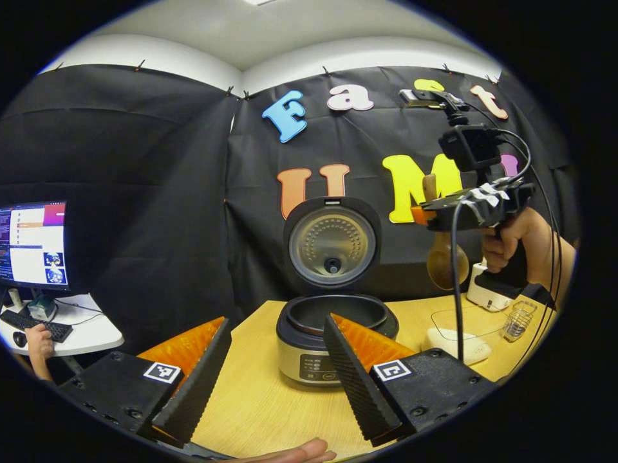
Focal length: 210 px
- Of the spot at <157, 108> and the spot at <315, 199>, which sits deeper in the scene?
[A] the spot at <157, 108>
[B] the spot at <315, 199>
- [A] the spot at <157, 108>
- For the spot at <309, 244> and the spot at <322, 141>, which is farther from the camera?
[A] the spot at <322, 141>
[B] the spot at <309, 244>
- [A] the spot at <322, 141>
- Work out how far the spot at <322, 141> is from the spot at <380, 139>.
[A] 22.2 inches
[B] 10.4 inches
- [B] 10.4 inches
- Work out how far the spot at <206, 211> is from the camera's viewpoint.
[A] 32.3 inches
[B] 16.7 inches
- [A] 32.3 inches
- Can you tell how far the spot at <123, 217> is from the camera?
[A] 44.5 inches
[B] 20.3 inches
- [B] 20.3 inches
